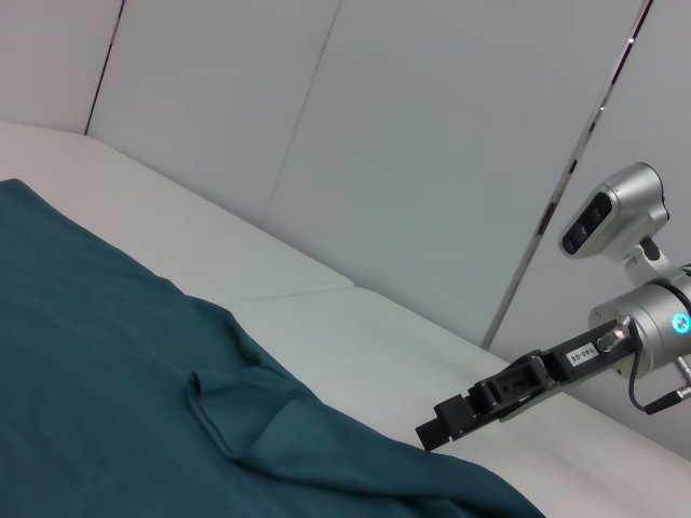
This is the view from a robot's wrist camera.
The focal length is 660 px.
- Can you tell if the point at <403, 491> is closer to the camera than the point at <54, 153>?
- yes
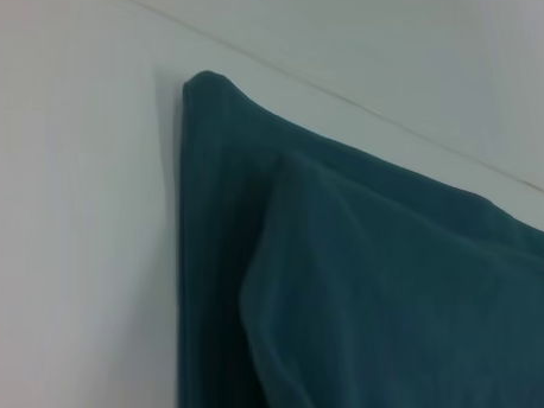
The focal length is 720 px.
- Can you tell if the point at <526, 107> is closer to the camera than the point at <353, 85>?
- no
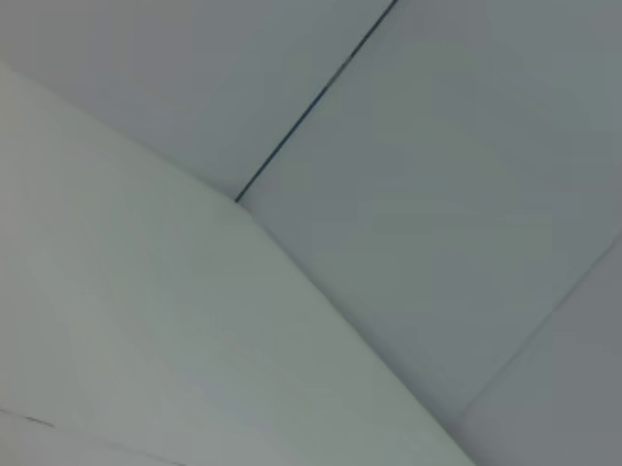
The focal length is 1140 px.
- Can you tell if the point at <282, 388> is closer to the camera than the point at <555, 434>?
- yes
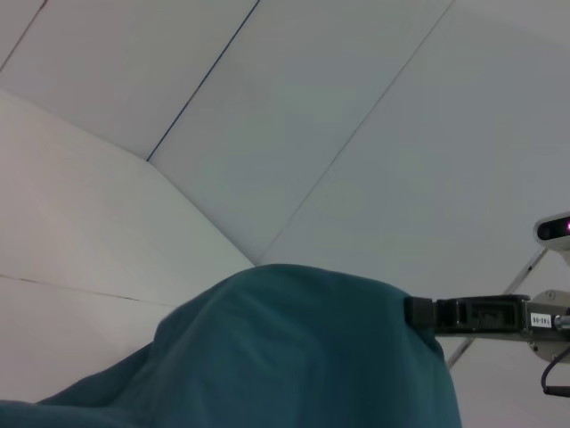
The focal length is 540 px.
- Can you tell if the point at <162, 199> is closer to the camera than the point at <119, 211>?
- no
